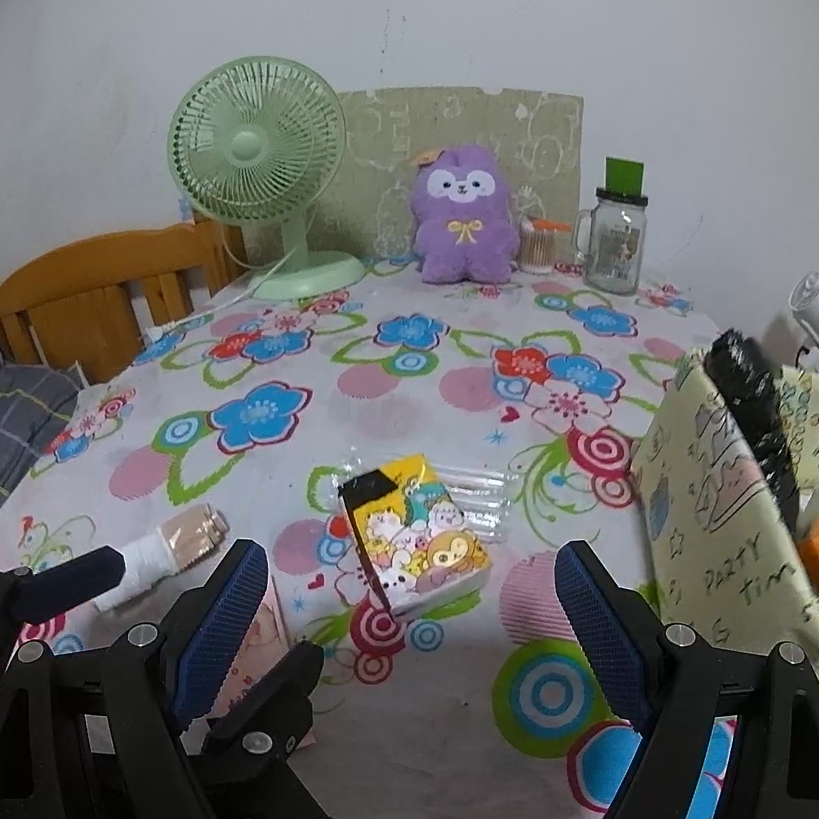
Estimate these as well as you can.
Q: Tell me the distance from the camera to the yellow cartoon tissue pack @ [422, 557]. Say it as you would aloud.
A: nineteen centimetres
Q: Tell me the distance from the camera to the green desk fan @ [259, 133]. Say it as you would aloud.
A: thirty-six centimetres
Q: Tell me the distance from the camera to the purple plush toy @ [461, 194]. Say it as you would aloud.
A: fifty centimetres
